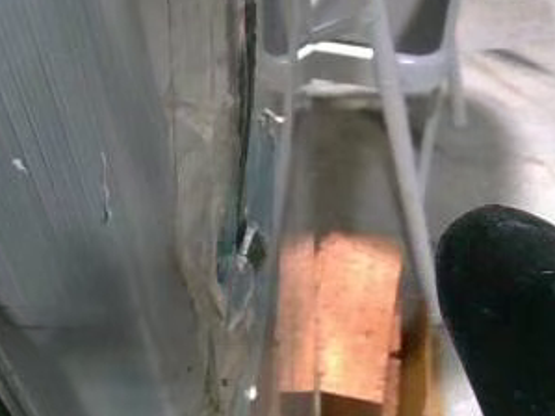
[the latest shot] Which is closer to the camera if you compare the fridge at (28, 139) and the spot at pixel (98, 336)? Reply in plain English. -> The fridge at (28, 139) is closer.
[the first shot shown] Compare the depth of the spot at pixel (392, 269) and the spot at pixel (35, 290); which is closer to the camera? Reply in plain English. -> The spot at pixel (35, 290), by the look of it.
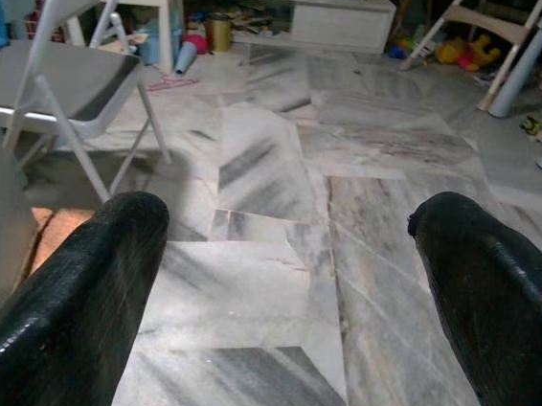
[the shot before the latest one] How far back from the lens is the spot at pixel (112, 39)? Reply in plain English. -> 0.071 metres or so.
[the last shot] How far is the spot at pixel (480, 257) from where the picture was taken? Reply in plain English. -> Roughly 0.075 metres from the viewpoint.
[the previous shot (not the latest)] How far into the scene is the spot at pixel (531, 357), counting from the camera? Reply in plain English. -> Somewhere near 0.084 metres.
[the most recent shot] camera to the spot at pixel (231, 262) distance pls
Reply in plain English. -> Estimated at 1.074 metres.
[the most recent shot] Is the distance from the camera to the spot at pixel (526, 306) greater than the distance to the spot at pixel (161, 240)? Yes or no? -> no
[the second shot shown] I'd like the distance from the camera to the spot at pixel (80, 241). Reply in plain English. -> Looks like 0.069 metres.
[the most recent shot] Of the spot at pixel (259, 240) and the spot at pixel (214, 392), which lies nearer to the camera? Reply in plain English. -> Pretty sure it's the spot at pixel (214, 392).
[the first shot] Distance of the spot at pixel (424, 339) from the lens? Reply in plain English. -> 0.961 metres or so.
